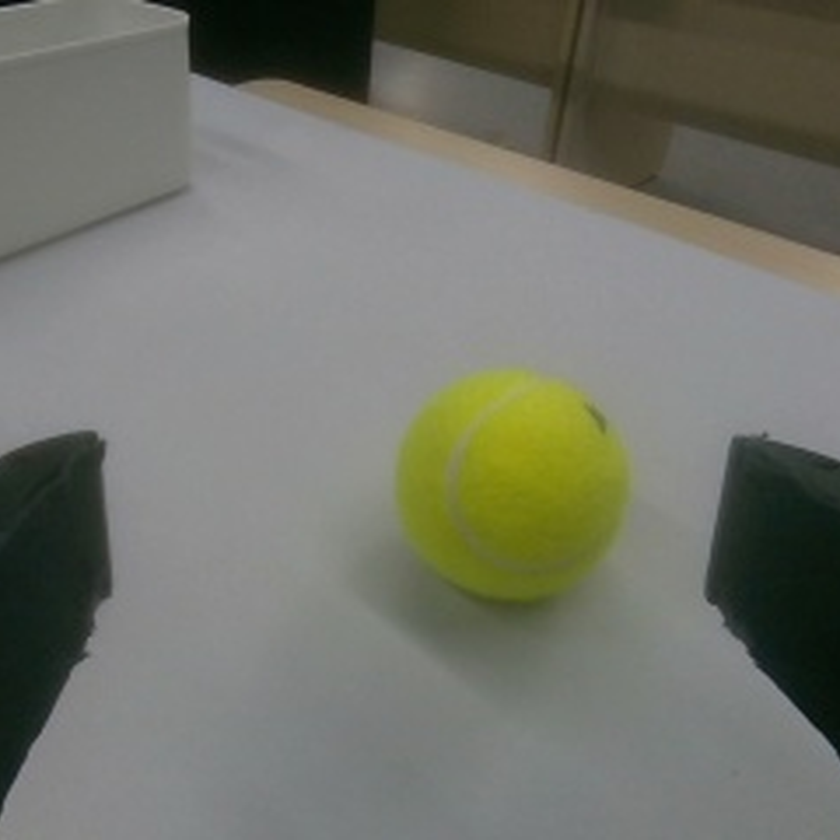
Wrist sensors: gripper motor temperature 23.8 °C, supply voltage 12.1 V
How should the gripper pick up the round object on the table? Close gently around its middle
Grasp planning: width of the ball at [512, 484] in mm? The breadth of the ball at [512, 484] is about 63 mm.
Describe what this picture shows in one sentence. A yellow-green tennis ball sits on a white tabletop between two dark gripper fingers, with a white box at the upper left.
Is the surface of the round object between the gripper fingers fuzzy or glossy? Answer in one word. Fuzzy
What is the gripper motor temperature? 23.8 °C
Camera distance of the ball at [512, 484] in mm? The camera is separated from the ball at [512, 484] by 196 mm.
